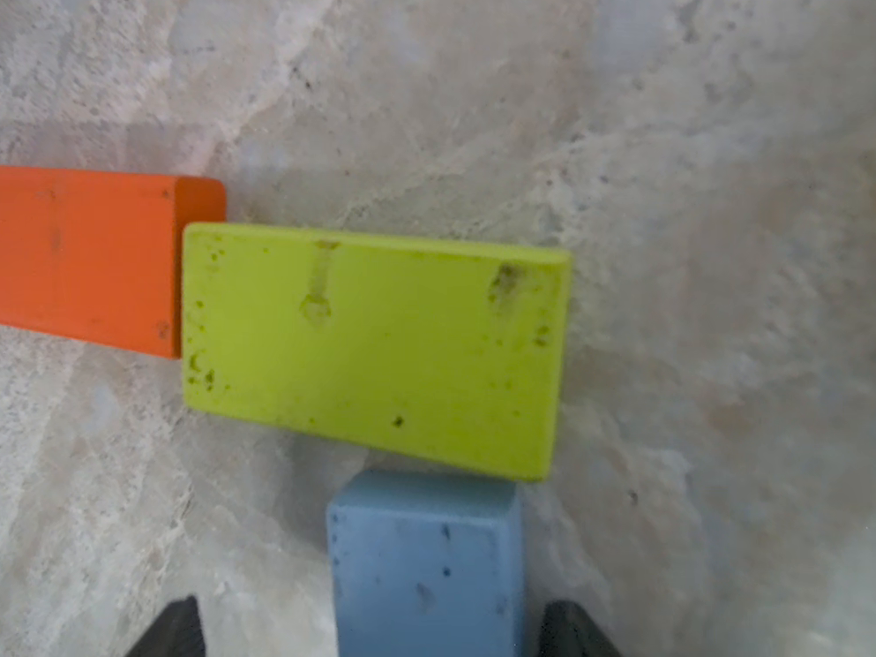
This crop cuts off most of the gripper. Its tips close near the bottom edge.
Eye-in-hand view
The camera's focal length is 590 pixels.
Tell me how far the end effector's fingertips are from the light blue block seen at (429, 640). About 7 mm.
